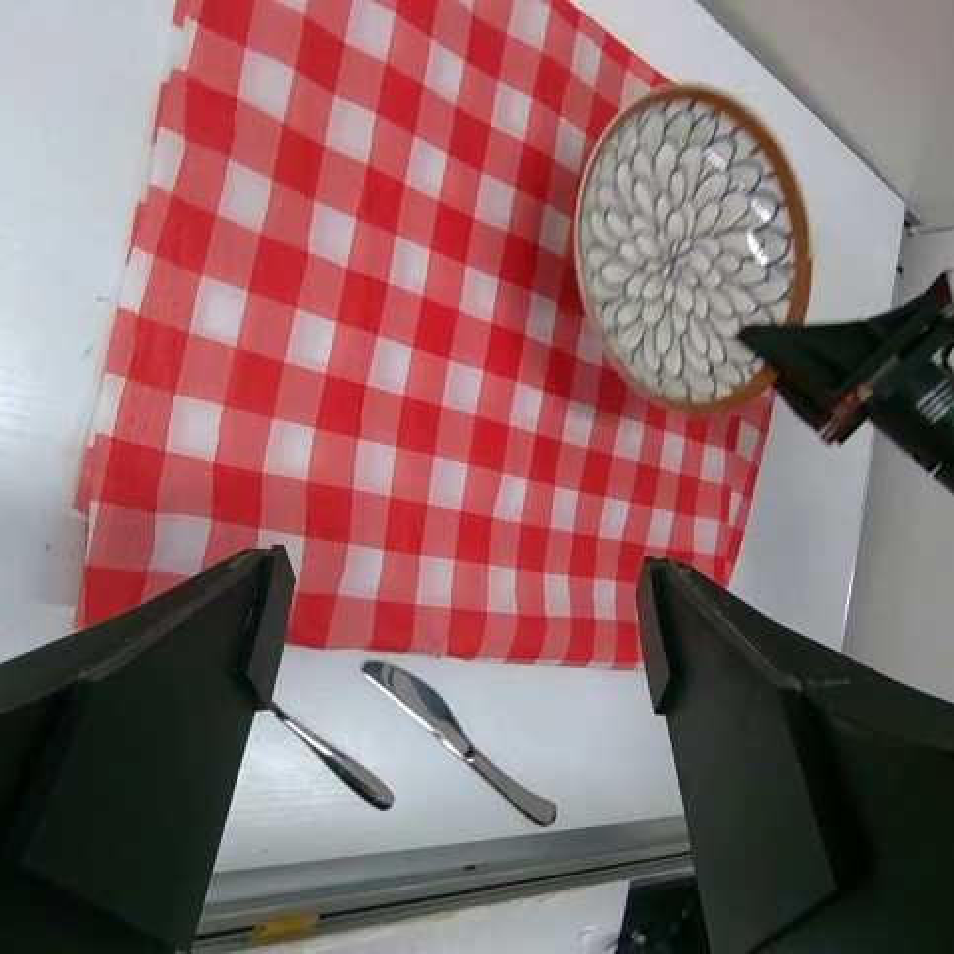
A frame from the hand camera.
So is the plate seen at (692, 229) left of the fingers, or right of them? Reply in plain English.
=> It's right for the plate.
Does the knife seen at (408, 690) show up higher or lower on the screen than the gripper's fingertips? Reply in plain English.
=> The knife seen at (408, 690) is lower in the image.
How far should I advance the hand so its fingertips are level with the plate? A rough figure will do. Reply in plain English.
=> 38 cm from the fingertips.
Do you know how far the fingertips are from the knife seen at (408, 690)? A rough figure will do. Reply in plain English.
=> About 39 cm from the knife seen at (408, 690).
